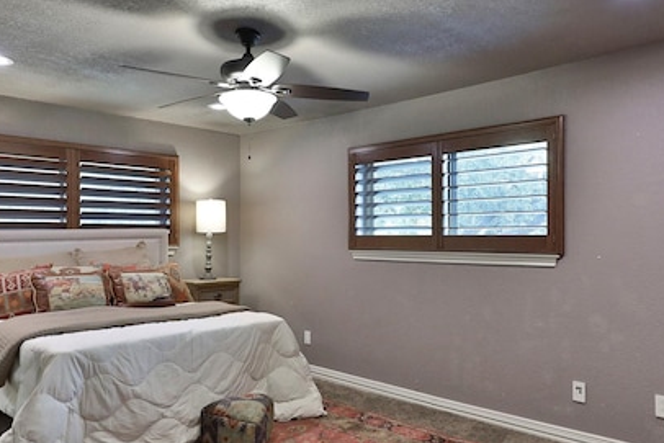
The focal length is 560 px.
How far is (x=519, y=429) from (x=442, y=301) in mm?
1016

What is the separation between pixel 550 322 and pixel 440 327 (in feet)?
2.88

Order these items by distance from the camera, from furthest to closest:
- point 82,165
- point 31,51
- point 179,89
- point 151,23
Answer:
point 82,165 → point 179,89 → point 31,51 → point 151,23

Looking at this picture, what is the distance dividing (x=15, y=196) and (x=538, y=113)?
404 cm

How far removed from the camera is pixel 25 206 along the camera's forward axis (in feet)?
15.3

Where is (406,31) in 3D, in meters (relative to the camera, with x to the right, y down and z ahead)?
(0.40, -1.01, 2.95)

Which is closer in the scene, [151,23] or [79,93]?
[151,23]

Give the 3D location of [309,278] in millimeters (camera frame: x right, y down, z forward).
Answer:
(-193, 531, 5157)

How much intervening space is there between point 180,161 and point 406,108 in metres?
2.41

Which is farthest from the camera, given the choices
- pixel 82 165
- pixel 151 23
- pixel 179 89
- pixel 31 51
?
pixel 82 165

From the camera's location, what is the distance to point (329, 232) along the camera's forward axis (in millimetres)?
4978

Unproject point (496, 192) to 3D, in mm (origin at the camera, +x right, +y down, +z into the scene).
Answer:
(1131, -201, 3740)

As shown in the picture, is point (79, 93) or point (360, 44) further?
point (79, 93)

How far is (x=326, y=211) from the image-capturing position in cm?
502

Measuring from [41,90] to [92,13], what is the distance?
6.07 feet

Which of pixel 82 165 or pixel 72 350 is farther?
pixel 82 165

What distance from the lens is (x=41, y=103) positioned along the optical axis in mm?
4782

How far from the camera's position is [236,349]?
364cm

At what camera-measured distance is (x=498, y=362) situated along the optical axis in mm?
3714

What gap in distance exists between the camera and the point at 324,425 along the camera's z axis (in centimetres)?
365

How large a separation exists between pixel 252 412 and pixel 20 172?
9.57 ft

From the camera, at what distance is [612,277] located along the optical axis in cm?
316

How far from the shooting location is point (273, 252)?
5551 mm
